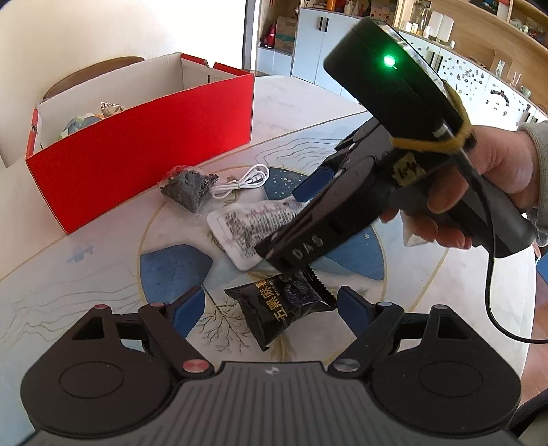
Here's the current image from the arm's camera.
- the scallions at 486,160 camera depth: Not in view.
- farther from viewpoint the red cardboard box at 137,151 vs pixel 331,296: The red cardboard box at 137,151.
